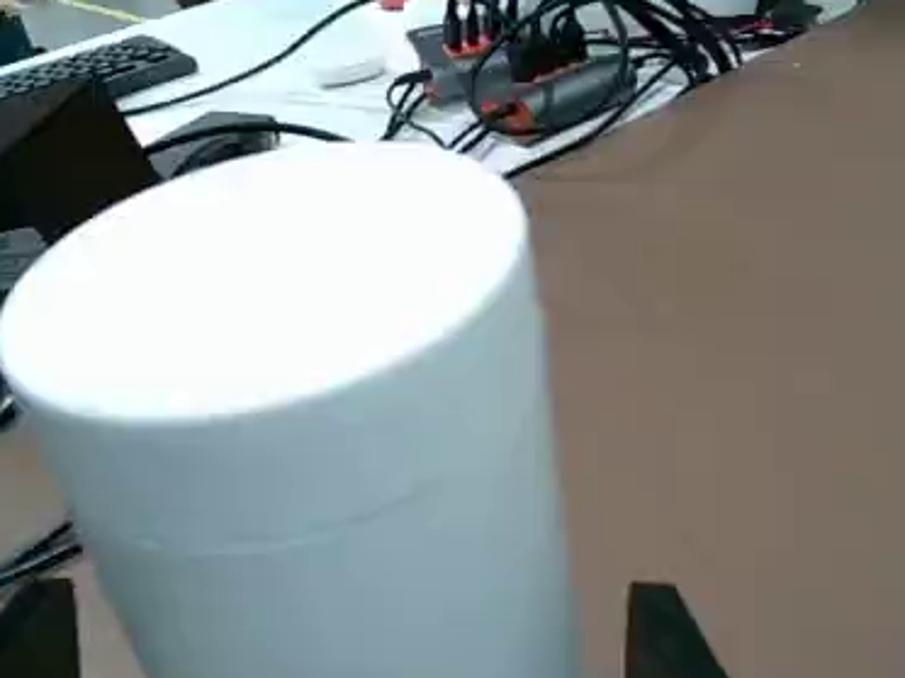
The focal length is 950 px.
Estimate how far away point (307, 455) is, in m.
0.08
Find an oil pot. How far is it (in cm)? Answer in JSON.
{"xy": [293, 496], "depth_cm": 8.6}
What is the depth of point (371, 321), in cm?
8.8
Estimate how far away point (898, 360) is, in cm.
34.6
